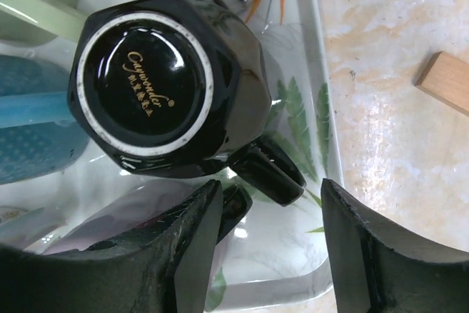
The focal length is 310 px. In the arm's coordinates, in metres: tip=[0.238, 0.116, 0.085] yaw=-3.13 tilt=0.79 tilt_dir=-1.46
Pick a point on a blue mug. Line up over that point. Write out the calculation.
Blue mug: at (32, 141)
Spot straight below the gripper: (271, 184)
Error right in the picture ~ -0.139 m
Error up in the picture ~ 0.020 m
Picture right, in the arm's axes = (cos(yaw), sin(yaw)) = (cos(-3.13), sin(-3.13)) = (-1.000, -0.012)
Picture up, in the arm's axes = (-sin(yaw), cos(yaw)) = (0.012, -1.000)
Move = error right * picture right + error up * picture up = -0.139 * (-1.000, -0.012) + 0.020 * (0.012, -1.000) = (0.139, -0.018) m
Goal = tip + move = (0.238, 0.116) + (0.139, -0.018) = (0.377, 0.098) m
Distance to move = sqrt(0.139**2 + (-0.018)**2) = 0.140 m
Already lined up (within 0.02 m)? 0.140 >= 0.02, so no
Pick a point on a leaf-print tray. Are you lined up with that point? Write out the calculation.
Leaf-print tray: at (273, 273)
Spot straight below the gripper: (271, 184)
Error right in the picture ~ -0.007 m
Error up in the picture ~ -0.082 m
Picture right, in the arm's axes = (cos(yaw), sin(yaw)) = (cos(-3.13), sin(-3.13)) = (-1.000, -0.012)
Picture up, in the arm's axes = (-sin(yaw), cos(yaw)) = (0.012, -1.000)
Move = error right * picture right + error up * picture up = -0.007 * (-1.000, -0.012) + (-0.082) * (0.012, -1.000) = (0.006, 0.082) m
Goal = tip + move = (0.238, 0.116) + (0.006, 0.082) = (0.244, 0.198) m
Distance to move = sqrt(0.006**2 + 0.082**2) = 0.082 m
Lined up (within 0.02 m)? 0.082 >= 0.02, so no
